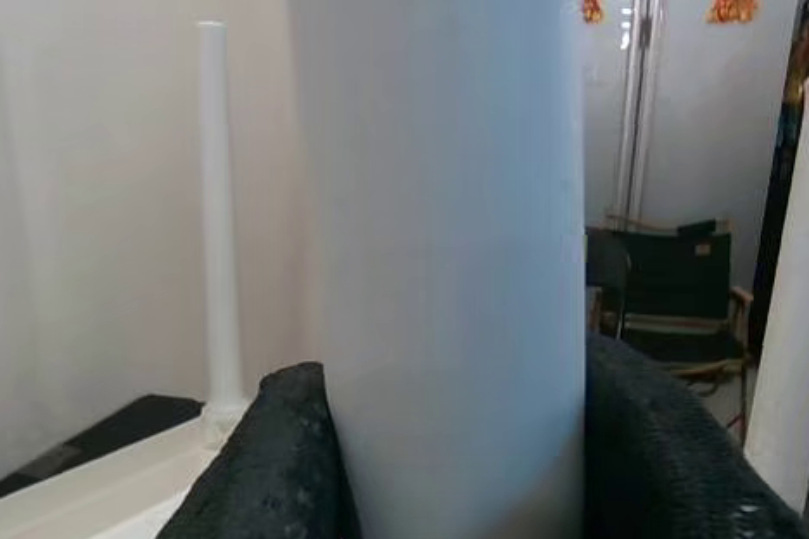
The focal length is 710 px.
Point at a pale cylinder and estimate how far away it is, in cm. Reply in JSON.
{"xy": [434, 14], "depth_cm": 6.5}
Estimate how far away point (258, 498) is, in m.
0.06
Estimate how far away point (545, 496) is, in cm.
7.5
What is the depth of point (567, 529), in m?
0.08
